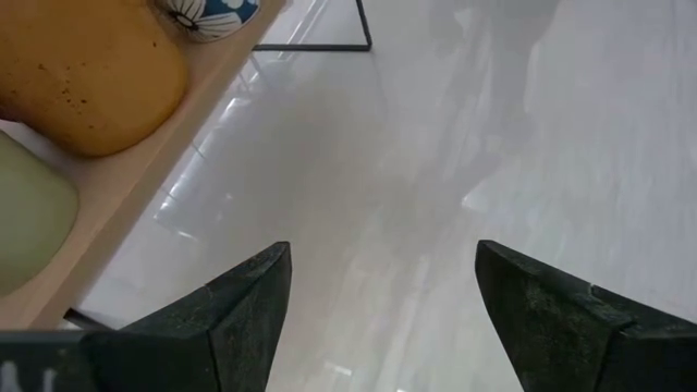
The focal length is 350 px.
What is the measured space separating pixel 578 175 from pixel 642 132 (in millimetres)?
69

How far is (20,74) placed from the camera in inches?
6.41

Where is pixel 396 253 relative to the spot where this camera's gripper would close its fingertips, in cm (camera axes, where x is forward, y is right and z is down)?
(19.0, 2.8, 2.6)

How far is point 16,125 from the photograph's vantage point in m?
0.265

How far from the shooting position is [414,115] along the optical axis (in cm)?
37.5

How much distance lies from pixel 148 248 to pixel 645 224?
0.453 meters

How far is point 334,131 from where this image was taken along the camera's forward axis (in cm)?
39.4

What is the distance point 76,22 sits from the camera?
0.537 ft

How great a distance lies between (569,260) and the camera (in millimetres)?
261

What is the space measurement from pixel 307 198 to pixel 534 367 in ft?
0.957

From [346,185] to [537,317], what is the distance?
0.922 ft

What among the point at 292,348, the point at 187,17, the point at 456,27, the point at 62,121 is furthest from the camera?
the point at 456,27

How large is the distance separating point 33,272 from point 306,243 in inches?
7.59

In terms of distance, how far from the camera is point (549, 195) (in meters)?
0.290

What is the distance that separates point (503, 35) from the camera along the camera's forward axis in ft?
1.322

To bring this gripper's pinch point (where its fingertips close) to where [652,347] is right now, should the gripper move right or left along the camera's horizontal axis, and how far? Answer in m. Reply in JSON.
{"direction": "right", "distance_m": 0.033}

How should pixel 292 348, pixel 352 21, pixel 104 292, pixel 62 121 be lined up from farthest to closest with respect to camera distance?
pixel 352 21, pixel 104 292, pixel 292 348, pixel 62 121

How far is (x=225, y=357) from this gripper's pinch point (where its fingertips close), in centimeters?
5.7

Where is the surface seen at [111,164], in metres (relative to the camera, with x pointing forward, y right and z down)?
(0.213, -0.146, -0.021)

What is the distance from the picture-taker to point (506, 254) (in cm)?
9.2

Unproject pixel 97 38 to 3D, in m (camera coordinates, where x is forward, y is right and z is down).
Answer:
(0.174, -0.127, -0.080)

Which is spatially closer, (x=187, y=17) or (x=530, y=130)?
(x=187, y=17)

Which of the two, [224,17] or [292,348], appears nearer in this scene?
[224,17]

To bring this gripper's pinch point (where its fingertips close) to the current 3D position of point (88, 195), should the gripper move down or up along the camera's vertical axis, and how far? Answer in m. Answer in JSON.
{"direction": "up", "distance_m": 0.022}

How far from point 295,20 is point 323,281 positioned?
423 mm

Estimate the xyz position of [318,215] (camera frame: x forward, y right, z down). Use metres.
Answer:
(0.341, -0.032, 0.015)
